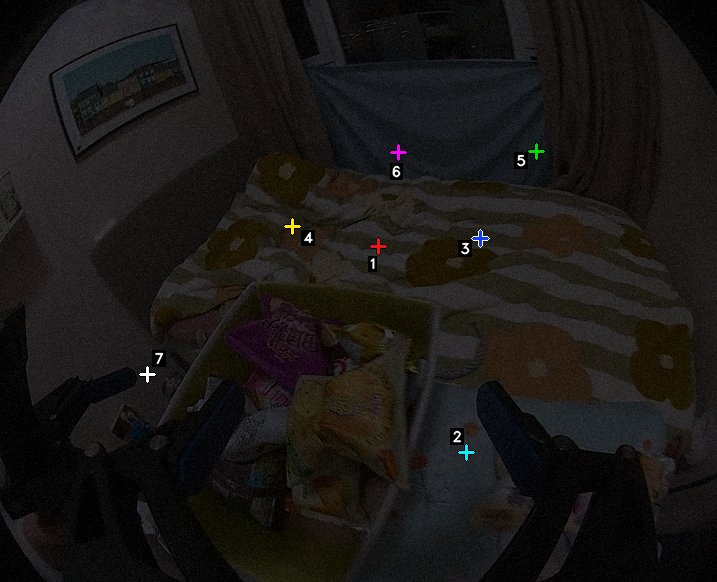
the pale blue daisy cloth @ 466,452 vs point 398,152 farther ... point 398,152
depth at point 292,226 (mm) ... 1048
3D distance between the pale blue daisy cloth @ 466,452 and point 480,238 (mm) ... 678
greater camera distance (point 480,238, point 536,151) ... point 536,151
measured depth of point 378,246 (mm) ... 853
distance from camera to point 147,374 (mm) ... 993
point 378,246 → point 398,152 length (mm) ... 777
